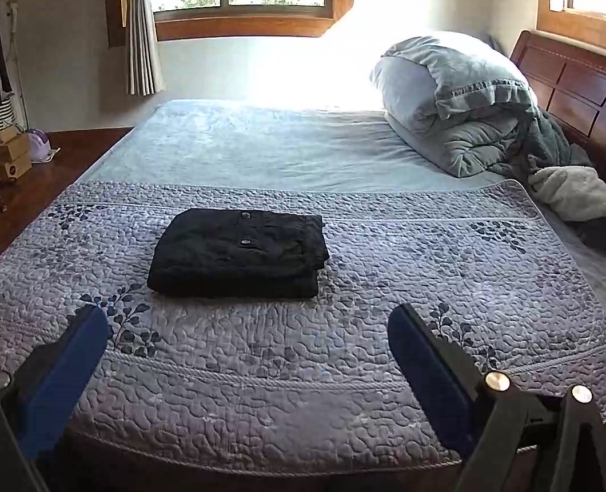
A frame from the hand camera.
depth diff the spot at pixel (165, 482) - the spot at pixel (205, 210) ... -339 mm
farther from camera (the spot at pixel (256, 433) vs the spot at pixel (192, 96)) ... The spot at pixel (192, 96)
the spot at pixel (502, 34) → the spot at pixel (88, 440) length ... 2740 mm
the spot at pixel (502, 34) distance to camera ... 1753 mm
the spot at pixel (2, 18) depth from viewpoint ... 1383 mm
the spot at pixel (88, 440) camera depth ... 403 mm
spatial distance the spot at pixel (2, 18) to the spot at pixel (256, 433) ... 2915 mm
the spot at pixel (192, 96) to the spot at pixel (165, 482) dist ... 2312 mm
